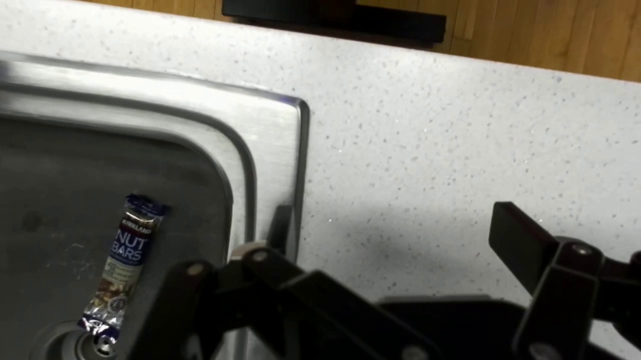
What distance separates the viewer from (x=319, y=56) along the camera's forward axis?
0.247 metres

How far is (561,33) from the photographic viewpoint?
1080mm

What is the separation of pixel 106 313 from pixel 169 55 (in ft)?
0.968

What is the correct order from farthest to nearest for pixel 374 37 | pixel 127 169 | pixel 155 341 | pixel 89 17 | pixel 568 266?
pixel 374 37
pixel 127 169
pixel 89 17
pixel 568 266
pixel 155 341

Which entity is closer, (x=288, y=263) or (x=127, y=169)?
(x=288, y=263)

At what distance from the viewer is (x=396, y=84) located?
250 mm

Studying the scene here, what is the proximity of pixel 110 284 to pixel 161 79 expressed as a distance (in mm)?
253

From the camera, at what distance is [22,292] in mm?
401

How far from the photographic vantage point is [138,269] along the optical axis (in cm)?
38.9

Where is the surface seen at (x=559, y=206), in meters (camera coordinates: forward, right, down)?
(0.264, 0.170, 0.022)

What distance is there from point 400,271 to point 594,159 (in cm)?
15.9

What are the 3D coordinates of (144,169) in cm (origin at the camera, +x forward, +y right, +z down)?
(38.1, -18.7, -0.6)

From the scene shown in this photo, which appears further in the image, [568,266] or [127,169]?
[127,169]

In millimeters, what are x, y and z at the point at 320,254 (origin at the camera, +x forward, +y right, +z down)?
(265, -2, 57)

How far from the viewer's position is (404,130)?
25.4cm

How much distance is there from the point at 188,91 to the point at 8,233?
309 millimetres

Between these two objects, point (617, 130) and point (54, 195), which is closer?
point (617, 130)

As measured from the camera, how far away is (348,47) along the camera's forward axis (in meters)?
0.246

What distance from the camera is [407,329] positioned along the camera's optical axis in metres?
0.075

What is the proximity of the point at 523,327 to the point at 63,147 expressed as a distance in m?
0.434

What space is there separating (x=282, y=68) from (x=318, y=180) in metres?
0.081

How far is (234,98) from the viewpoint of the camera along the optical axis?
247 mm

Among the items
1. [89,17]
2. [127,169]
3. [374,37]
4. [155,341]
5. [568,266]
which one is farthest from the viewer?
[374,37]
